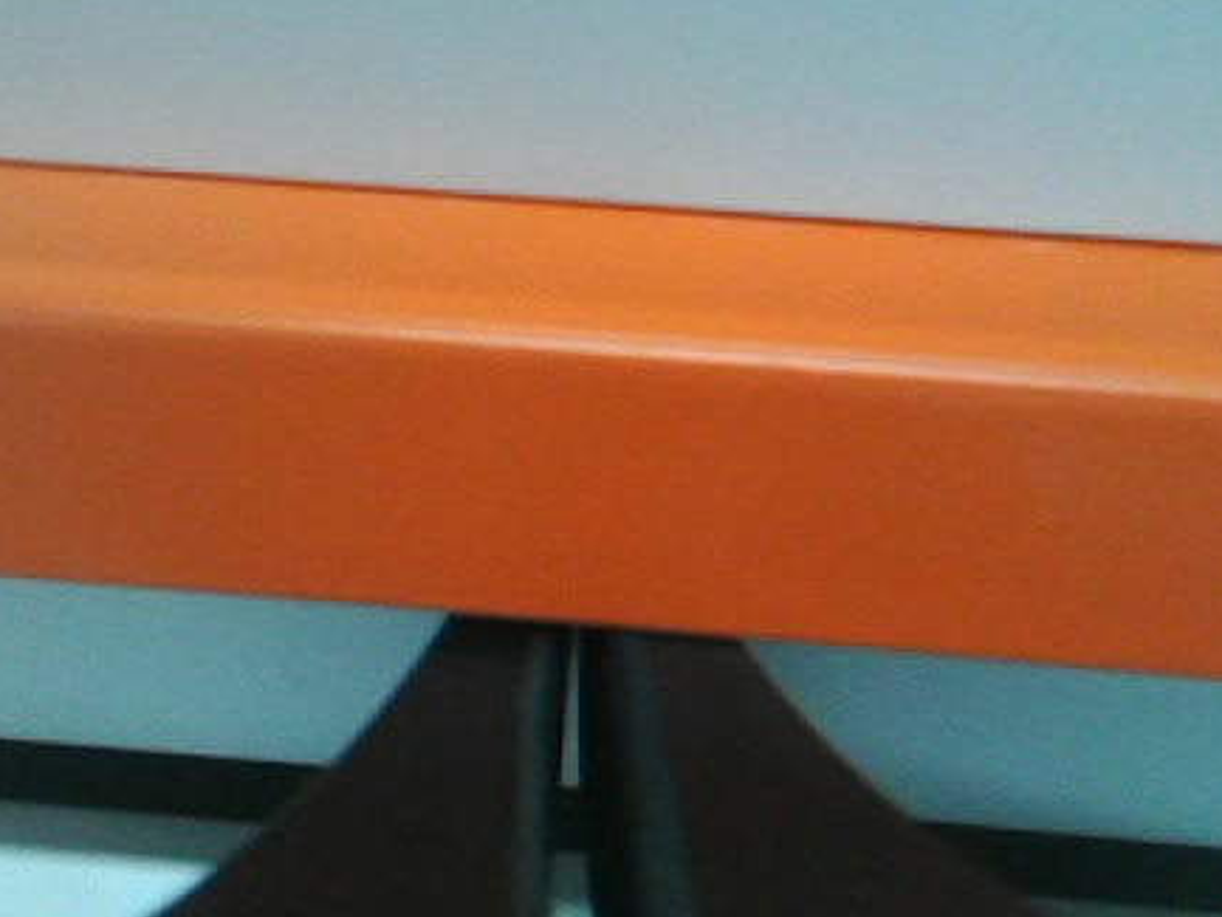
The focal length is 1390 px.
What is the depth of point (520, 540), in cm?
9.2
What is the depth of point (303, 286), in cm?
9.5
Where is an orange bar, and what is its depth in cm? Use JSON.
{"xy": [579, 450], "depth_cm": 9.0}
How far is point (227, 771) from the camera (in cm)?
14.9
